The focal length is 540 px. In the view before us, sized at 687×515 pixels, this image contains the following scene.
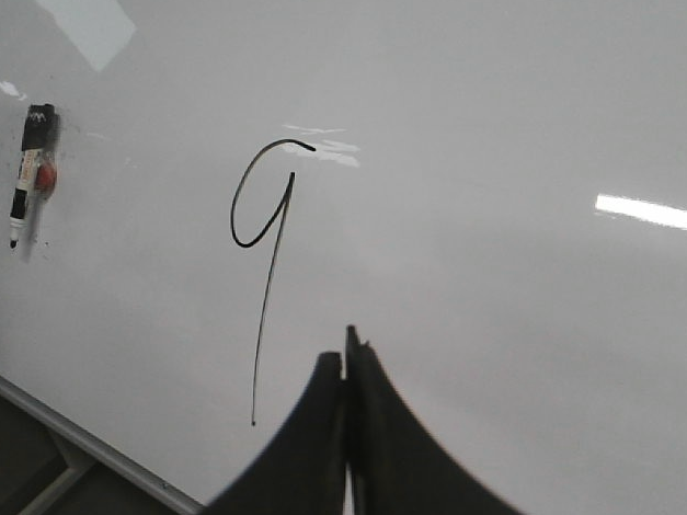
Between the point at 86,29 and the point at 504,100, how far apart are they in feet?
1.296

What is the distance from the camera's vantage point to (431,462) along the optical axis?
0.073 meters

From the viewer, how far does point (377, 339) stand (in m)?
0.375

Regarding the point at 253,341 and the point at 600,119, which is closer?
the point at 600,119

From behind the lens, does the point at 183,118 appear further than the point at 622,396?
Yes

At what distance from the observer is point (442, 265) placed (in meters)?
0.352

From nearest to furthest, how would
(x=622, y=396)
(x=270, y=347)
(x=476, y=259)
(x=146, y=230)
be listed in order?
(x=622, y=396) < (x=476, y=259) < (x=270, y=347) < (x=146, y=230)

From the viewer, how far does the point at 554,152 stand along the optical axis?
1.045 feet

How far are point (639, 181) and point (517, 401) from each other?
14.4cm

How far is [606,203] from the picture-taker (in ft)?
1.004

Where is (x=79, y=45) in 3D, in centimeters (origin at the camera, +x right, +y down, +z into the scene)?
(-24.8, -19.9, 50.4)

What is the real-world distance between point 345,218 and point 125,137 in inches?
9.27

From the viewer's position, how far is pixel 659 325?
294 mm

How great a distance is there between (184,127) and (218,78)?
0.171 feet

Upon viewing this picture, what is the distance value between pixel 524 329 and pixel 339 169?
6.55 inches

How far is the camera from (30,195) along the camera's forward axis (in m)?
0.527

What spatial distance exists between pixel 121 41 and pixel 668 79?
0.431 m

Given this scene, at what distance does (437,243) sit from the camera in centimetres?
35.4

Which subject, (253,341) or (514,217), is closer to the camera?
(514,217)

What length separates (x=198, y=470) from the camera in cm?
45.7

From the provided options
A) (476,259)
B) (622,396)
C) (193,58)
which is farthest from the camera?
(193,58)

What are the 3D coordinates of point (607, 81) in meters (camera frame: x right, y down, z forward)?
(0.149, -0.099, 0.305)

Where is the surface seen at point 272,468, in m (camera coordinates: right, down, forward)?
(-0.009, 0.028, 0.073)
